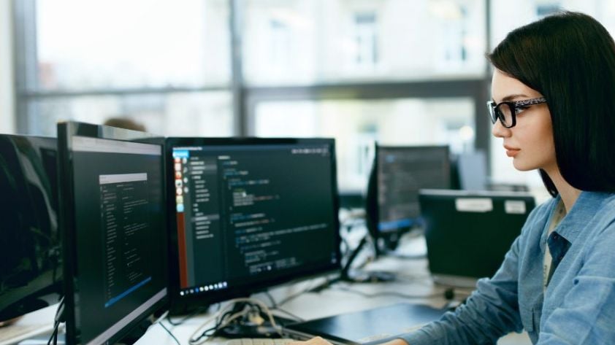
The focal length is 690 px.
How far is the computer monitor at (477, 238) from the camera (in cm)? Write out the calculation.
Edge pixels: (419, 204), (535, 204)
Actual span ≈ 35.0 cm
Span in the image = 535 − 419 = 116 px
Distance = focal length × actual span / span in the image = 690 × 35.0 / 116 = 208.2 cm
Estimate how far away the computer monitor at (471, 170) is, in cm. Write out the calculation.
Edge pixels: (472, 150), (472, 190)
Actual span ≈ 21.0 cm
Span in the image = 190 − 150 = 40 px
Distance = focal length × actual span / span in the image = 690 × 21.0 / 40 = 362.2 cm
